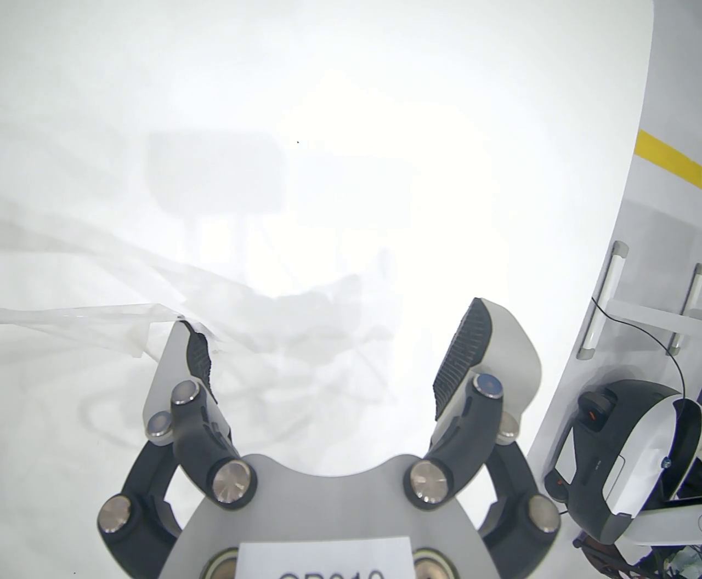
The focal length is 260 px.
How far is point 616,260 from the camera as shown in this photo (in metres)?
0.891

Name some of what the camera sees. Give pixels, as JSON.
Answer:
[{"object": "clear tape strip", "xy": [81, 314]}]

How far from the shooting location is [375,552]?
2.10 inches

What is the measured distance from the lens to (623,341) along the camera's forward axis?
3.184ft

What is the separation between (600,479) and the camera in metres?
0.847

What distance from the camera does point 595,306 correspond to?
908mm
